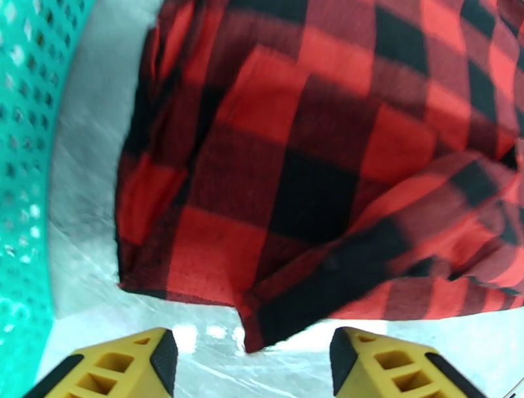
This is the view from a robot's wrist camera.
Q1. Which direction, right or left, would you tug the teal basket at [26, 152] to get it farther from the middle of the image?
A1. left

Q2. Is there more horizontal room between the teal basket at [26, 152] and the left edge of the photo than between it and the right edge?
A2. no

